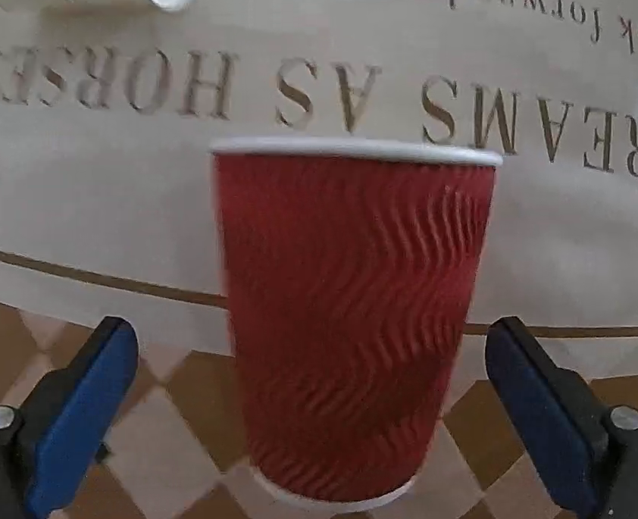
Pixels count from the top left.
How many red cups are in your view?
Just one
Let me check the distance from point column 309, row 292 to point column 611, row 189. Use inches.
6.3
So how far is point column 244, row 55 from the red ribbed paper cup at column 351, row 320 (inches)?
5.0
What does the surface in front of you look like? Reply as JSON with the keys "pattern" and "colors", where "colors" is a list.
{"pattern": "checked diamonds beside a plain area with printed lettering", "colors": ["brown", "beige", "off-white"]}
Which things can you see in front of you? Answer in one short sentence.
I can see a red ribbed paper cup, a patterned surface with printed lettering, and my two gripper fingers.
